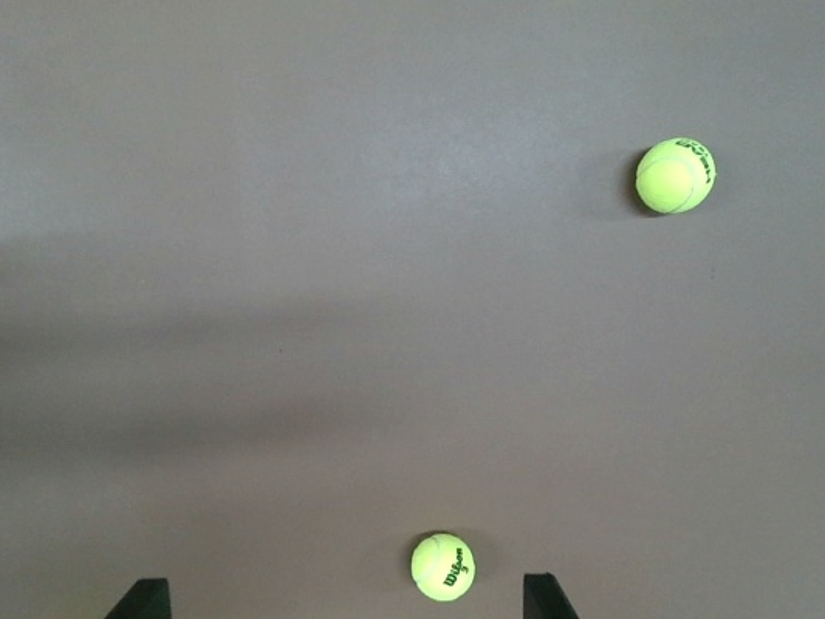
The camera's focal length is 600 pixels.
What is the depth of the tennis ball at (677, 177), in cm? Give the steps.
Real size ~ 6.3 cm
Endpoints: (650, 150), (700, 200)
Size in the image = sqrt((700 - 650)**2 + (200 - 150)**2) = 71 px
Depth = focal length * real size / size in the image = 600 * 6.3 / 71 = 53.2 cm
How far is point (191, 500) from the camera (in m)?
0.65
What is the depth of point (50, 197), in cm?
57.1
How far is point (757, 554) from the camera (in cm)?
67.4
